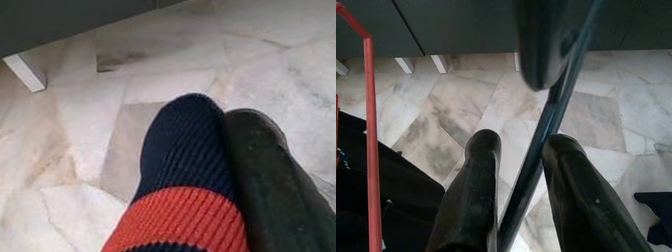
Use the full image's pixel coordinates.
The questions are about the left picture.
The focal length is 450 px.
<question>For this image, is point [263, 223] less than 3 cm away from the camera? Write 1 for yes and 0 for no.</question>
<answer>0</answer>
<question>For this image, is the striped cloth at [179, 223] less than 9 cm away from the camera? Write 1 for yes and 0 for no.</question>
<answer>1</answer>
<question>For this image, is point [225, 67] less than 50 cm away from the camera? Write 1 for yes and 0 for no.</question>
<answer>0</answer>
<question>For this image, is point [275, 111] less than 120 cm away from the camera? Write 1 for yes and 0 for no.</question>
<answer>1</answer>
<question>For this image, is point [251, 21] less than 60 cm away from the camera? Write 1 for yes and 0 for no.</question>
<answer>0</answer>
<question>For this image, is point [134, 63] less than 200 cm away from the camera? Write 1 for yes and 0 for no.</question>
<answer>1</answer>
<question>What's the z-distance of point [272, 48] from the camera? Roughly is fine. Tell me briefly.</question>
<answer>Looking through the camera, point [272, 48] is about 94 cm away.</answer>
